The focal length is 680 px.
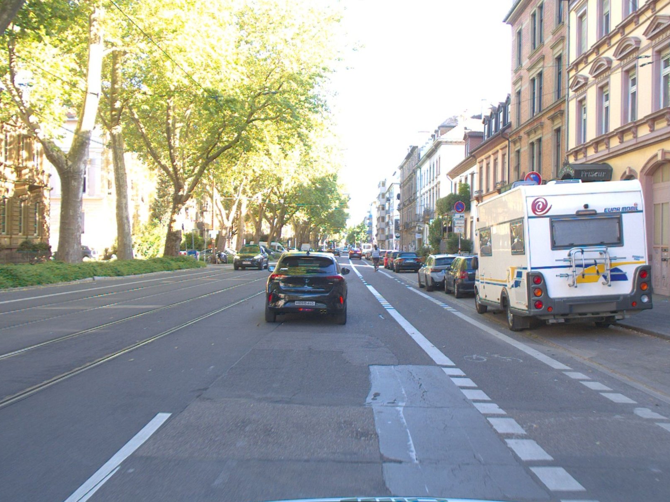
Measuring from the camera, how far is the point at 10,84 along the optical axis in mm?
26557

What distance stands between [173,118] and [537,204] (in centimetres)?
4074

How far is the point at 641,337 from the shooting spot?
12.2 metres

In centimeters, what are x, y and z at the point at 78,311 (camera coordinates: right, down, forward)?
(-599, 135, 1607)

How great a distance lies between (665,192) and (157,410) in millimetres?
19389

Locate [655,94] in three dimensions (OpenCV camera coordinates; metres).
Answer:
(10.26, -4.79, 21.27)

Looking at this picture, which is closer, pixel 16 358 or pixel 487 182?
pixel 16 358

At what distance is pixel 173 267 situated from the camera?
1656 inches

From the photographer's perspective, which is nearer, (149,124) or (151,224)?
(149,124)

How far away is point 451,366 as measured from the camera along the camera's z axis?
9.21 metres

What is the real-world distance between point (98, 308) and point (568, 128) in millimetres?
21908

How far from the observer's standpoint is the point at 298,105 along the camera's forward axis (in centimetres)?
4267

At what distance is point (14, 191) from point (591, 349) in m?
43.1

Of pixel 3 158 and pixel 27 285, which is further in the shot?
pixel 3 158

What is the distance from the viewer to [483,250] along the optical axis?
1658 cm

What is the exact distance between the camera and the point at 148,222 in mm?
67496

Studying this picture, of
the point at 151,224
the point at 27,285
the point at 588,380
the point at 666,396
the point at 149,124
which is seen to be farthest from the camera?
the point at 151,224

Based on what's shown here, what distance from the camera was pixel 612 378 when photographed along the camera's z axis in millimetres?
8718

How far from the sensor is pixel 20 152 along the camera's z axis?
4607 cm

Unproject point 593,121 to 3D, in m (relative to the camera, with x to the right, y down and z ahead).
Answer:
(10.37, -4.93, 26.73)

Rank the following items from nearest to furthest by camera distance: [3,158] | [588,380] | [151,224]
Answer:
[588,380], [3,158], [151,224]

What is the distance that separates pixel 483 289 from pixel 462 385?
924cm

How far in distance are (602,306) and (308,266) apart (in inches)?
222
